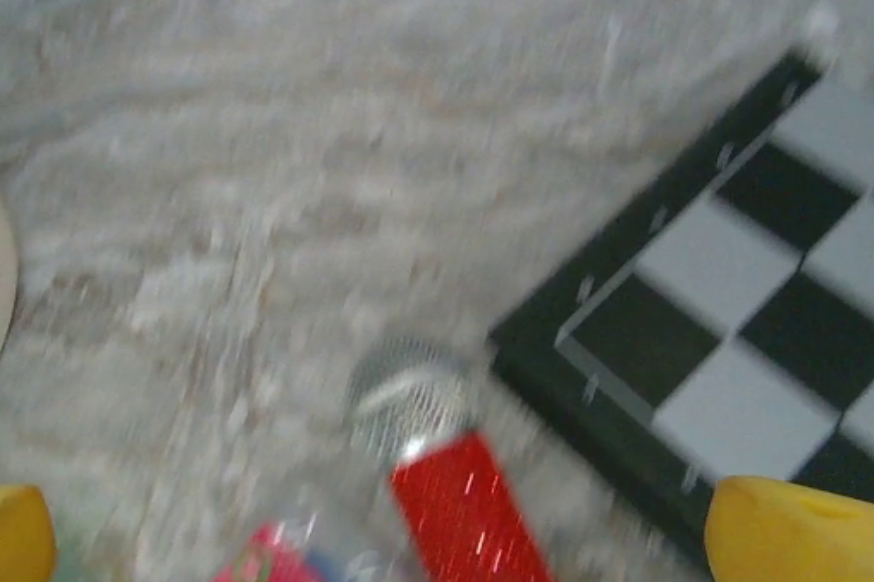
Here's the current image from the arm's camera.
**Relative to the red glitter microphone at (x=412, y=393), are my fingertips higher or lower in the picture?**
Lower

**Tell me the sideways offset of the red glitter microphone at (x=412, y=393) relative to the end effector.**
1.2 cm to the right

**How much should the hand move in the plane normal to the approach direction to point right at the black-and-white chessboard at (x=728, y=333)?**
12.0 cm to the right, 4.7 cm down

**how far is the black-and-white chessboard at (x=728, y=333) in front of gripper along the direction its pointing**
Approximately 12.5 cm

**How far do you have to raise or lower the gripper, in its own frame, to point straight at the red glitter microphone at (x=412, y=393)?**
6.6 cm down

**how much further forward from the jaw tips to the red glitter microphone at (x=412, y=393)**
Approximately 11.8 cm

